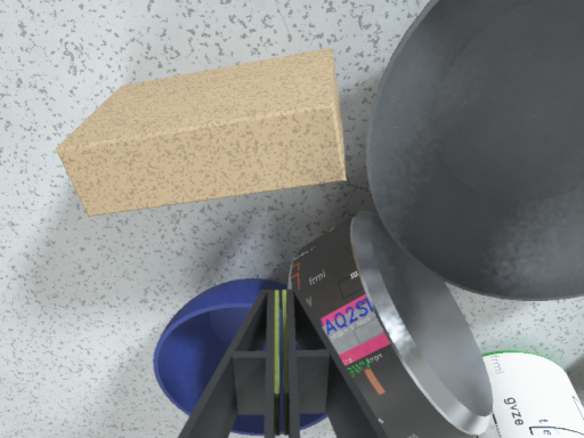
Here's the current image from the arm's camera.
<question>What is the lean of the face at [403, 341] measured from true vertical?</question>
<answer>about 36°</answer>
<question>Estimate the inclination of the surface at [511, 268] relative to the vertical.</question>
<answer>about 37°</answer>
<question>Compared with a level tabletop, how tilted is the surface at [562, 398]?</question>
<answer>about 90°</answer>
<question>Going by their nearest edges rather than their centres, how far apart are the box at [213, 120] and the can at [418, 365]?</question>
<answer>about 1.0 inches</answer>
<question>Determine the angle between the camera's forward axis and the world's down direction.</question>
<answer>about 33°</answer>
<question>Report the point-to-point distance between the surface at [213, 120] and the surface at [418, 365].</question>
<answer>about 3.5 inches</answer>
